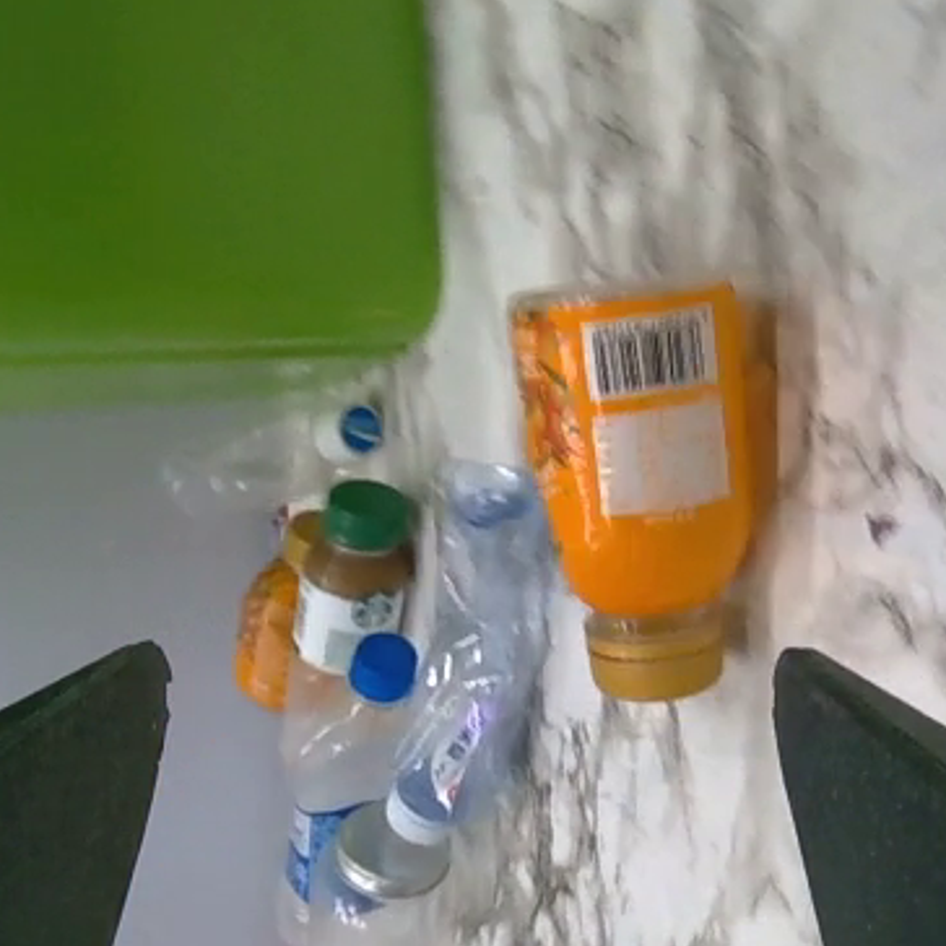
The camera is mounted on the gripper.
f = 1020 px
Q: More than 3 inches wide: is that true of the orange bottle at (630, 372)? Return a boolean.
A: false
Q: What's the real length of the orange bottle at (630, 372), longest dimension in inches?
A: Approximately 4.6 inches.
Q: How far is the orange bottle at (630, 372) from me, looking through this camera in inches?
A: I'd estimate 10.1 inches.
